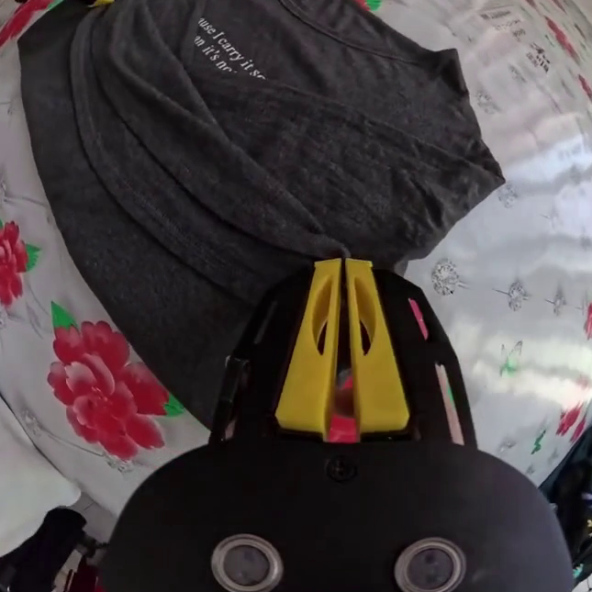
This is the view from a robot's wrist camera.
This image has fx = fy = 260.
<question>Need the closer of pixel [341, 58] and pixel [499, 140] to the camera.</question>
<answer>pixel [341, 58]</answer>
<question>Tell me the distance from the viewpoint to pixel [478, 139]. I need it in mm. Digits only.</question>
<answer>206</answer>
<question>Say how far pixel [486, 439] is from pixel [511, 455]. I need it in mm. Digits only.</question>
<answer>121</answer>
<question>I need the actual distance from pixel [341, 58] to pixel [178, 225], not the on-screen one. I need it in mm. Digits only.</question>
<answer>227</answer>
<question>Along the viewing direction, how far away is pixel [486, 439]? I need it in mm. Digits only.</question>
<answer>266</answer>
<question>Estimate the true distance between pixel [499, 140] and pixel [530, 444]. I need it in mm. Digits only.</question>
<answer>515</answer>
